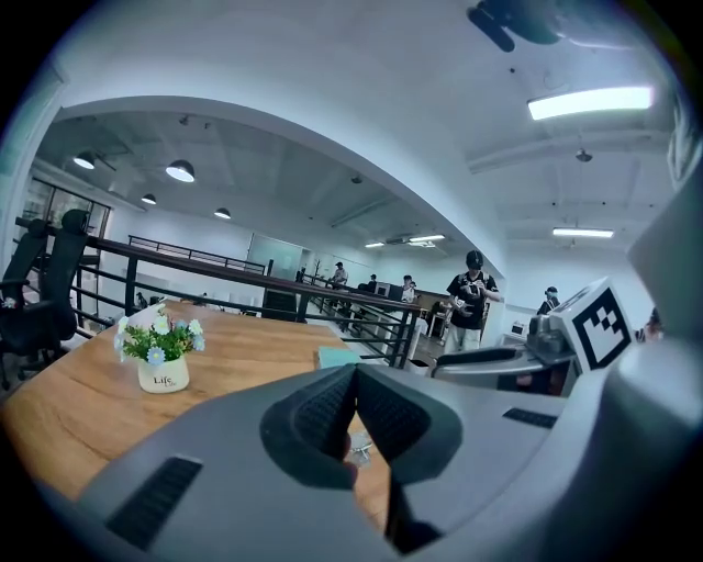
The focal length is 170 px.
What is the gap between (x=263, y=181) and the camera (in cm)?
382.7

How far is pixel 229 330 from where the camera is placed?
593 mm

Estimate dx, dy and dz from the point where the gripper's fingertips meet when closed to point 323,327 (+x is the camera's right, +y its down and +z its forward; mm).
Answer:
(-187, 244, 924)

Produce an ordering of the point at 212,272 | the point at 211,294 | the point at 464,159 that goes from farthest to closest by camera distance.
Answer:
the point at 211,294 > the point at 464,159 > the point at 212,272

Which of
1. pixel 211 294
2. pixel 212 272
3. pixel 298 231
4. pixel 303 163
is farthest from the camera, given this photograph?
pixel 298 231

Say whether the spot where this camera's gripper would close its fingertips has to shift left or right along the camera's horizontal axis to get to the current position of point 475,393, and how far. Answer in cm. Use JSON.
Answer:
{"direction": "right", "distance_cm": 4.5}

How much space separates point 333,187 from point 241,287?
3.851 m

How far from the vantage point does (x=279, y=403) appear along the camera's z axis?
0.055 meters

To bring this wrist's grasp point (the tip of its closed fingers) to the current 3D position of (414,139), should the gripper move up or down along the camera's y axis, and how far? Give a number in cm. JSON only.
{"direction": "up", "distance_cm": 174.4}

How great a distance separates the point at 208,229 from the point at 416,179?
5.971m

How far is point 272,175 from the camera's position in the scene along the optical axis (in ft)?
11.655

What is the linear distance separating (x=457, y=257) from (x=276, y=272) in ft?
19.328

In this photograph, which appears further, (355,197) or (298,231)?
(298,231)

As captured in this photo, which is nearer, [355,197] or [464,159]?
[464,159]

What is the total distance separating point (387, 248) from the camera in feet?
18.273

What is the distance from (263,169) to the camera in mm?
3331

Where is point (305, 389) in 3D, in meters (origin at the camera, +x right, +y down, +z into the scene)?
(-0.021, 0.051, 0.069)

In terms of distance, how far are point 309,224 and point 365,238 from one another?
6.615 ft

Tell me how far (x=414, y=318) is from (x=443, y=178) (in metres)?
1.867

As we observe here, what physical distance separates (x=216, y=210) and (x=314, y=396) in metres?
6.258

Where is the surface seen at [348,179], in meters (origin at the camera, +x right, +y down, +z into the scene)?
(-0.059, -2.334, 3.417)

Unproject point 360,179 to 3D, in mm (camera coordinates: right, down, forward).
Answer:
(168, -1812, 2650)

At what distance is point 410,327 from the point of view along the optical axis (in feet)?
5.719

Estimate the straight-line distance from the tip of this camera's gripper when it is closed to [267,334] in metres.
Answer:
0.730

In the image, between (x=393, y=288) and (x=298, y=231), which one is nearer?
(x=393, y=288)

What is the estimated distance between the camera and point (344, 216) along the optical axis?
518.9 cm

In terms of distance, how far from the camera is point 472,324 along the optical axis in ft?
4.903
